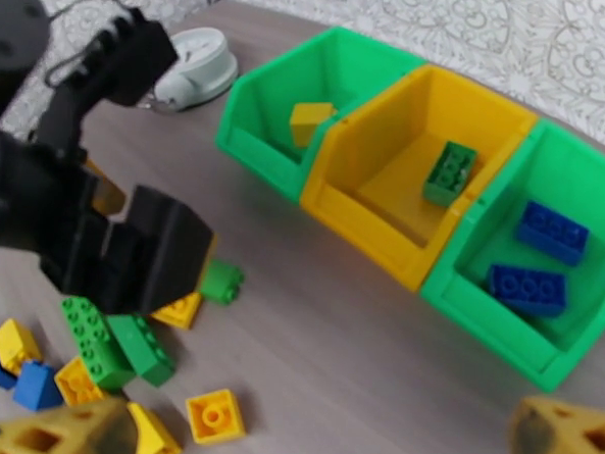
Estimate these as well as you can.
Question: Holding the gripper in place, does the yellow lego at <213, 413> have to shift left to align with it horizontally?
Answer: no

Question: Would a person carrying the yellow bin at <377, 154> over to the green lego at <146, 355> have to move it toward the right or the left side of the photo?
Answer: left

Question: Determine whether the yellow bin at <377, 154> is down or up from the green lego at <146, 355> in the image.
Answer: up

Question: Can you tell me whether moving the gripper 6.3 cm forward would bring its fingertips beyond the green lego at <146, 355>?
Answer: no

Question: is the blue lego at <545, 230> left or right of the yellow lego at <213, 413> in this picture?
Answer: right

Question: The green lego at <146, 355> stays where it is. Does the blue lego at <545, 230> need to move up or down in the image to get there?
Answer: down

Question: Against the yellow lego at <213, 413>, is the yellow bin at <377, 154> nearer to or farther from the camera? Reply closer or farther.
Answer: farther

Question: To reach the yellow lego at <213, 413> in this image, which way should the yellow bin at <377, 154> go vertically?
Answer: down

